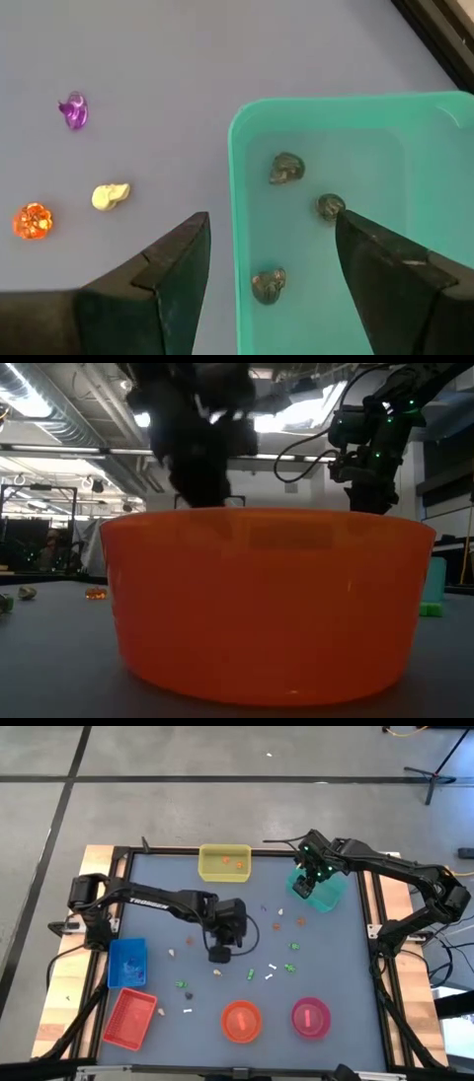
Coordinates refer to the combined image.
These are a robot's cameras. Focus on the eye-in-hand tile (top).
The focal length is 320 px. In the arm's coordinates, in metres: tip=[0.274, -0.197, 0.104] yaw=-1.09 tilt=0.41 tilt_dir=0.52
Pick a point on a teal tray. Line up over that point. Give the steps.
Teal tray: at (440, 128)
Spot straight below the gripper: (260, 213)
Error right in the image ~ 0.105 m
Error up in the image ~ 0.051 m
Image right, in the arm's axes = (cos(yaw), sin(yaw)) = (cos(-1.09), sin(-1.09)) = (0.462, -0.887)
Image up, in the arm's axes = (-sin(yaw), cos(yaw)) = (0.887, 0.462)
Move = error right * image right + error up * image up = 0.105 * (0.462, -0.887) + 0.051 * (0.887, 0.462) = (0.094, -0.070) m
New position = tip + move = (0.274, -0.197) + (0.094, -0.070) = (0.368, -0.267) m
Length of the move = sqrt(0.094**2 + (-0.070)**2) = 0.117 m
Lined up before moving (within 0.02 m)? 0.117 >= 0.02, so no
